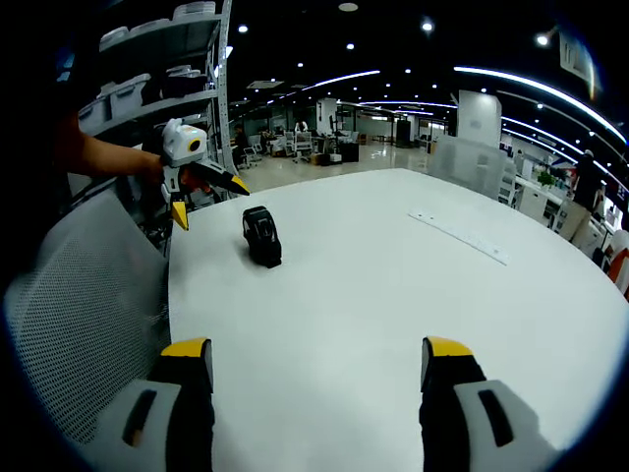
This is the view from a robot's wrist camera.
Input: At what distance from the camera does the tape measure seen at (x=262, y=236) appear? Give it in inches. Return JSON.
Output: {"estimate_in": 13.2}
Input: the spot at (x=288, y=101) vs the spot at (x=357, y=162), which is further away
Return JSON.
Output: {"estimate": "spot at (x=288, y=101)"}
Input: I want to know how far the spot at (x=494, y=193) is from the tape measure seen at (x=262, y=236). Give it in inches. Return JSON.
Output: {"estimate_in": 41.3}
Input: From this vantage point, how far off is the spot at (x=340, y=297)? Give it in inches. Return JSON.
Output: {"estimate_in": 11.2}
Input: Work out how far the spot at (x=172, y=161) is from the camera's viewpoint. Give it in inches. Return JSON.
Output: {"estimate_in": 10.6}
